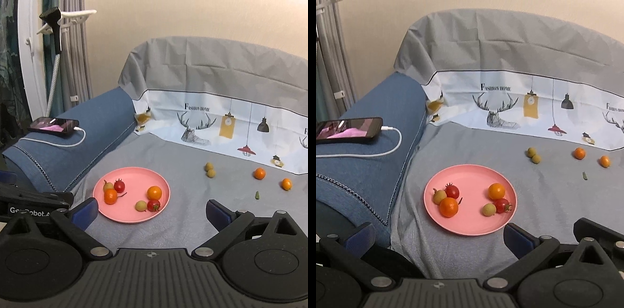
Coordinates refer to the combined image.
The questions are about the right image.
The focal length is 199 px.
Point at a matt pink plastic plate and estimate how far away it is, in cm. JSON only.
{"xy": [470, 227], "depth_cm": 37.6}
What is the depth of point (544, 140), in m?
0.598
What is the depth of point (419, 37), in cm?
62.7
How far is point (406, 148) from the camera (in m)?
0.487
